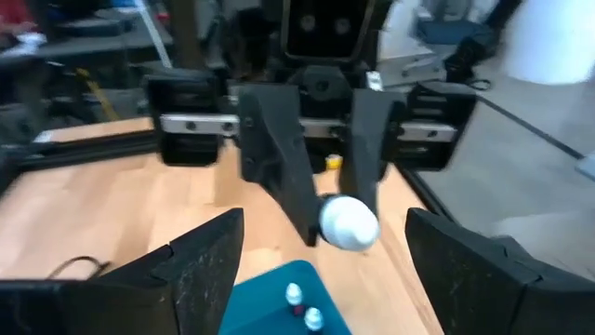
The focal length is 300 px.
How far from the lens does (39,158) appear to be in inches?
24.60

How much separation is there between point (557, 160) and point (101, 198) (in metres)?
2.478

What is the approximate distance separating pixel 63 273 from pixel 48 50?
74.8 cm

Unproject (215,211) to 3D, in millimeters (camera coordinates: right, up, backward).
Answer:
(-139, -67, -491)

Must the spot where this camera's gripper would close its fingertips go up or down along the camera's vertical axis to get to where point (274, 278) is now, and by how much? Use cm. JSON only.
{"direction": "down", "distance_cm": 9.8}

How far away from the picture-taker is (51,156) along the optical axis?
62.9 centimetres

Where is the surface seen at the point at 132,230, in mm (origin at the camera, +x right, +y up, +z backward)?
(-263, -93, -468)

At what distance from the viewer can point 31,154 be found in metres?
0.633

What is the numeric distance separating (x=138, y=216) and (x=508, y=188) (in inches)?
77.19

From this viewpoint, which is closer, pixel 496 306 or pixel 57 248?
pixel 496 306

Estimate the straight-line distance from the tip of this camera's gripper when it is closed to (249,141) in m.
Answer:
0.069

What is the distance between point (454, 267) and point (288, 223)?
388mm

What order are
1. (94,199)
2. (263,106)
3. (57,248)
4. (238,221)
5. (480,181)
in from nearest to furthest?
(238,221), (263,106), (57,248), (94,199), (480,181)

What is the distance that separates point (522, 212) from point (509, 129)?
0.950 m

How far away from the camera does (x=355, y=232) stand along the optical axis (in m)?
0.098

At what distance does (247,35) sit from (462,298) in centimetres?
24.2

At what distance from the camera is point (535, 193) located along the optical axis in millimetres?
1721

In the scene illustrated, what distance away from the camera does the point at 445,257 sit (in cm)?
8.3

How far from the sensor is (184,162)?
0.189 meters

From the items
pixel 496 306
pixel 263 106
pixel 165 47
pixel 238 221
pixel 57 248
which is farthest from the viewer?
pixel 165 47

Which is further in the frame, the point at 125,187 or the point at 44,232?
the point at 125,187

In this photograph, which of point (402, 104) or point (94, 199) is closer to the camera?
point (402, 104)

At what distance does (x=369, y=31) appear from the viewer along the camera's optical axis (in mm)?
163

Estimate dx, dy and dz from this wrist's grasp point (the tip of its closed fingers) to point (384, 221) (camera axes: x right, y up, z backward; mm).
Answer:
(117, -57, -344)

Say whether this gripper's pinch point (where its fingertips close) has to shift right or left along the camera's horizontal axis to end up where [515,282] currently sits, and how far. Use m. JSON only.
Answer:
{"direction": "right", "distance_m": 0.034}

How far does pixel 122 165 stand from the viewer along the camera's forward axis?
0.612 metres

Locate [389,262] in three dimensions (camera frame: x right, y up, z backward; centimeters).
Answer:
(11.7, -12.1, -39.5)
